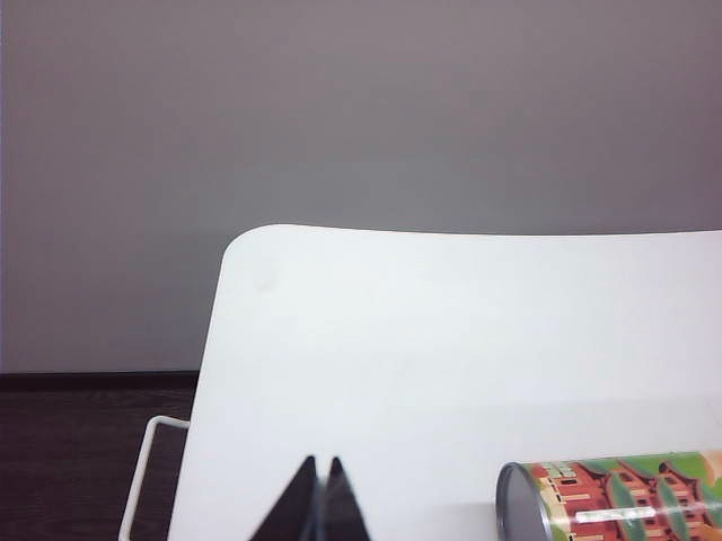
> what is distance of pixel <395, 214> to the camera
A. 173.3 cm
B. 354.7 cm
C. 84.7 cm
C
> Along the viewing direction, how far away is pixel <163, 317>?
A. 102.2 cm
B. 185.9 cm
A
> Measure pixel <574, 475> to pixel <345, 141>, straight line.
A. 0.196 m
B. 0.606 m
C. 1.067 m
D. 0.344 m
B
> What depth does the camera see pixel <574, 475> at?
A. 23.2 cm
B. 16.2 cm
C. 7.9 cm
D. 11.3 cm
A
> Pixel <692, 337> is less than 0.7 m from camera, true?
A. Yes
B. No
A
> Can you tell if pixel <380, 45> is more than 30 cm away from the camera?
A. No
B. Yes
B
